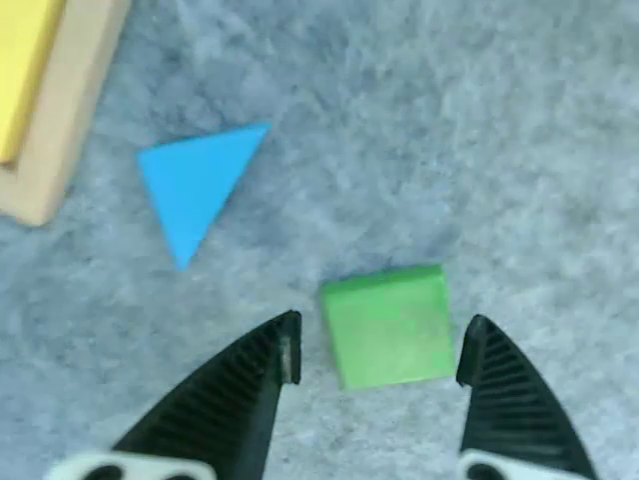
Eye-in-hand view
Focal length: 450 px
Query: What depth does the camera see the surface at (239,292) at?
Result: Looks like 13.9 centimetres.
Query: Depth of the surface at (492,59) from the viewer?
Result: It's about 11.1 centimetres away.
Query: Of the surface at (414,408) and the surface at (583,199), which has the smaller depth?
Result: The surface at (583,199) is the nearer one.
